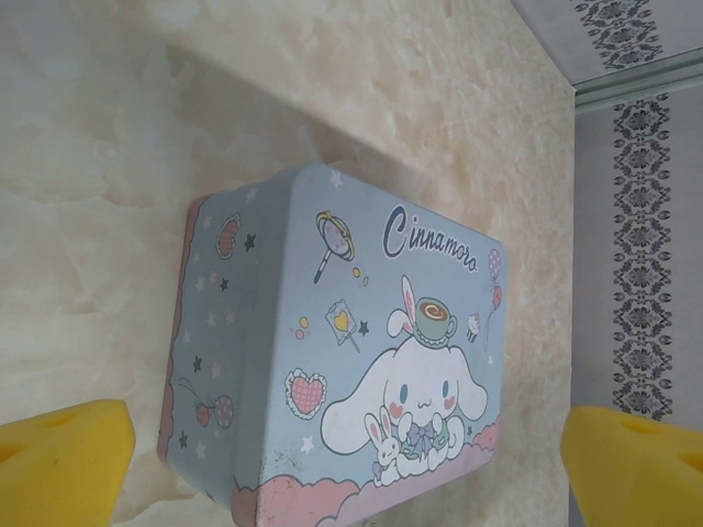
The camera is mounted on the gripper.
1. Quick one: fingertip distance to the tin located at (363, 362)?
7.1 cm
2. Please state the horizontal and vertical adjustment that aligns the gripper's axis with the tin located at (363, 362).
right 0.6 cm; down 3.3 cm
